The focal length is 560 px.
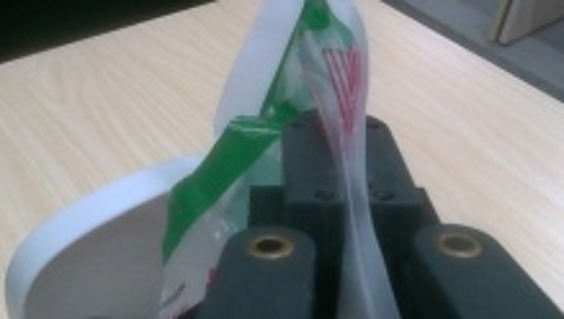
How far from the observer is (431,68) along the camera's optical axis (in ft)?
1.722

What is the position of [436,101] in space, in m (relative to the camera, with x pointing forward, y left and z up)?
(0.487, -0.135, 0.051)

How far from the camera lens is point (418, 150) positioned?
17.22 inches

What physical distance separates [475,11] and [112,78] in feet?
5.968

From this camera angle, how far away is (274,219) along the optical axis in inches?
3.42

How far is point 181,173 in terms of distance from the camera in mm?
143

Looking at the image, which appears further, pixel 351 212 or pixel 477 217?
pixel 477 217

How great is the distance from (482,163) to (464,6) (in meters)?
1.771

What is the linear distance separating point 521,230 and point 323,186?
34.2 cm

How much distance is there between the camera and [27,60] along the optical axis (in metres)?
0.483

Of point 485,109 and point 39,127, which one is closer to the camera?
point 39,127

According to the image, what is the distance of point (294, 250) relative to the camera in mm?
72

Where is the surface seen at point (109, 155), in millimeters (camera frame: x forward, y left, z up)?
(405, 125, 3)

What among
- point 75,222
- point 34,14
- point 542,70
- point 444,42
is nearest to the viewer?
point 75,222

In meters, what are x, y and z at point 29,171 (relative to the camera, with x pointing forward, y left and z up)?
(0.388, 0.175, -0.008)

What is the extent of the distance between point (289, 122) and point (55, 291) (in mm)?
75

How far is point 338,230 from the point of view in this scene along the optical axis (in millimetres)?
81

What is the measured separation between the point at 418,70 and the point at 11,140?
0.352 m

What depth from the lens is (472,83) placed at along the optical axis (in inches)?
20.13

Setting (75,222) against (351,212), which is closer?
(351,212)

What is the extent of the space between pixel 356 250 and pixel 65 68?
45.6 cm

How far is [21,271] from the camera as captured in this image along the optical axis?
13.3cm

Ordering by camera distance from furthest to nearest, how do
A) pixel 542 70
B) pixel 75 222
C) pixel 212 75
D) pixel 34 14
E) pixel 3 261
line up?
pixel 542 70 → pixel 34 14 → pixel 212 75 → pixel 3 261 → pixel 75 222
